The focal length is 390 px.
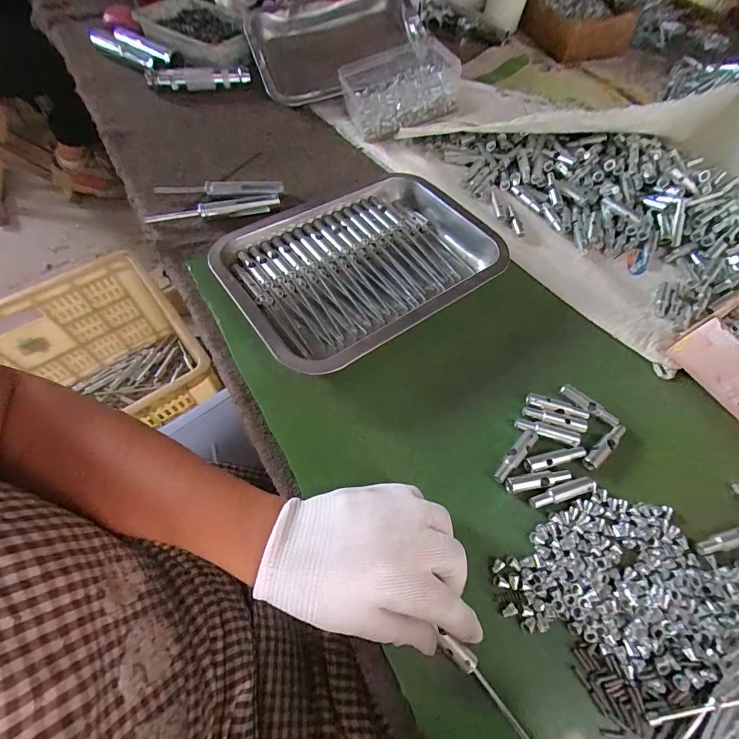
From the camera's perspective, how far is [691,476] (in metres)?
0.32

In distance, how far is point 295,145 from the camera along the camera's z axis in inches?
20.84

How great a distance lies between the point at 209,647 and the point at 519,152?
61.4 centimetres

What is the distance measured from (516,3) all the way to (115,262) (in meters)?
0.89

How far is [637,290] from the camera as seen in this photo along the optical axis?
0.42 metres

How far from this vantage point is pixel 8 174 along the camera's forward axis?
1181 mm

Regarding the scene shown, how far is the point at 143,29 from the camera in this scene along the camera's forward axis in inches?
23.73

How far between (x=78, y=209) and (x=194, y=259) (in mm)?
1179

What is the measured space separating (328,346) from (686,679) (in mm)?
335

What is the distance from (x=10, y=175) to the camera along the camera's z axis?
1.18 meters

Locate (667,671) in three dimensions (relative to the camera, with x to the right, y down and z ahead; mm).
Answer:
(187, 189, 243)

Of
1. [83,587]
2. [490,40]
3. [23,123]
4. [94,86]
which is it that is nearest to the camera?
[83,587]

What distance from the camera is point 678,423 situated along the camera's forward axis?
0.34m

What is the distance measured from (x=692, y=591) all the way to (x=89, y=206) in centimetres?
160.6

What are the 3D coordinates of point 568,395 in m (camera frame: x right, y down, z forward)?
(0.175, 0.023, 0.340)

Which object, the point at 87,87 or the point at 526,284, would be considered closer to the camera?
the point at 526,284

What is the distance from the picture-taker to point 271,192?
44.9cm

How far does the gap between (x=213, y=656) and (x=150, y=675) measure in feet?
0.32

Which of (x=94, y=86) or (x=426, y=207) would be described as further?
(x=94, y=86)

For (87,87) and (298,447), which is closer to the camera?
(298,447)

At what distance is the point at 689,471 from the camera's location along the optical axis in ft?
1.05

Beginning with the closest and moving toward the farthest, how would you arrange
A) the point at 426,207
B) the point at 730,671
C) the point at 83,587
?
the point at 83,587 < the point at 730,671 < the point at 426,207

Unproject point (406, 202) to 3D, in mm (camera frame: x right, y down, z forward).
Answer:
(43, -194, 451)
